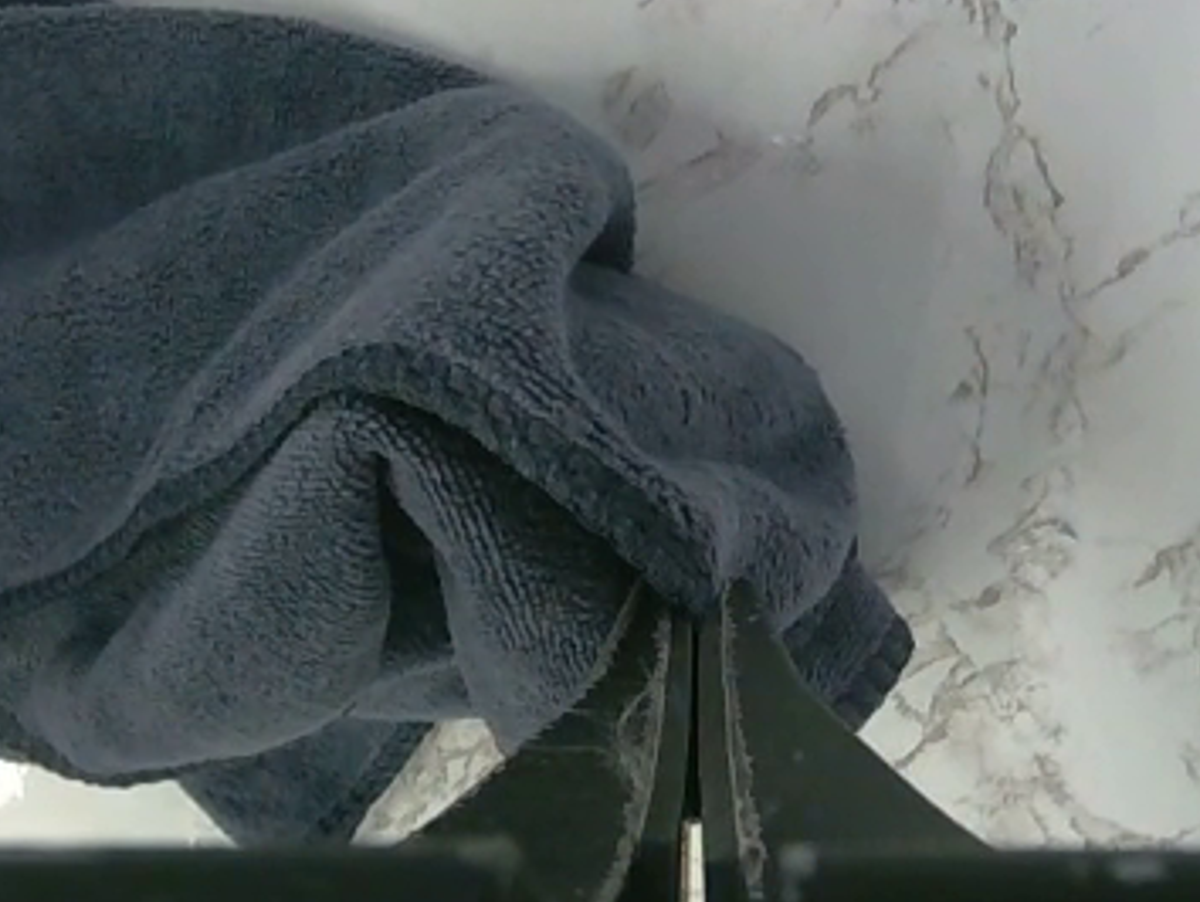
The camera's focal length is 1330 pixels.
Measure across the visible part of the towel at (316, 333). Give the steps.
True span ~ 15.5 cm
Edges: (219, 822), (375, 40)
Apparent span = sqrt((375 - 219)**2 + (822 - 40)**2) = 797 px
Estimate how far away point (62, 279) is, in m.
0.216
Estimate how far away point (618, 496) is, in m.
0.136
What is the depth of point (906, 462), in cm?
21.3
